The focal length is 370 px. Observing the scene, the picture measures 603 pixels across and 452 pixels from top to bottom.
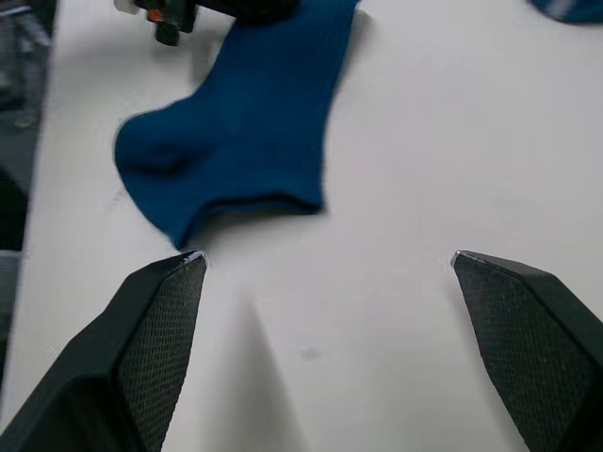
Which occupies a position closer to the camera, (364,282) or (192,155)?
(364,282)

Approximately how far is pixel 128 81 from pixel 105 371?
21.3 centimetres

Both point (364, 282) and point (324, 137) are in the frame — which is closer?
point (364, 282)

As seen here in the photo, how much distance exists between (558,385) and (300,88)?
0.560ft

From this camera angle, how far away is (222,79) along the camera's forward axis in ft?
0.675

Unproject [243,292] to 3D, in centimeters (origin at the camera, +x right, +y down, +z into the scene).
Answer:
(-2.1, 2.5, 13.5)

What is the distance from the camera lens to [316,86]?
19.4cm

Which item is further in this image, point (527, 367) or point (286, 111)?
point (286, 111)

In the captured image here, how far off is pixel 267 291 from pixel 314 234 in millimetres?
29

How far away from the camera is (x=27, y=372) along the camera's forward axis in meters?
0.128

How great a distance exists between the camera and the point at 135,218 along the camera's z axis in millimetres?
159

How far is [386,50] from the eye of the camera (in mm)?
203

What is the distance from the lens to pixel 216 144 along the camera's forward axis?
0.174 metres

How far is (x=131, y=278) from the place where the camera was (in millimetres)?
75

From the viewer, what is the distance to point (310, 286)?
13.3 cm

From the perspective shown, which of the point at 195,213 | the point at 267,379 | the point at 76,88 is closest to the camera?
the point at 267,379

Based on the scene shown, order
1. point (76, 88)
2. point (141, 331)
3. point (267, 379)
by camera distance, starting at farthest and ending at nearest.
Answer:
point (76, 88) > point (267, 379) > point (141, 331)

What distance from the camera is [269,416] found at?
0.111 metres

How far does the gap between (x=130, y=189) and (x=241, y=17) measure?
135mm

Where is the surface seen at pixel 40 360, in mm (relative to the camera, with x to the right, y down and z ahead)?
(-94, 49, 131)

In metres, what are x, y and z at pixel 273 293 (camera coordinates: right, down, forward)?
(-0.010, 0.025, 0.133)

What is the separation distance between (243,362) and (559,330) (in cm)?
9.0

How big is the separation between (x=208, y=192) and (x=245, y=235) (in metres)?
0.028
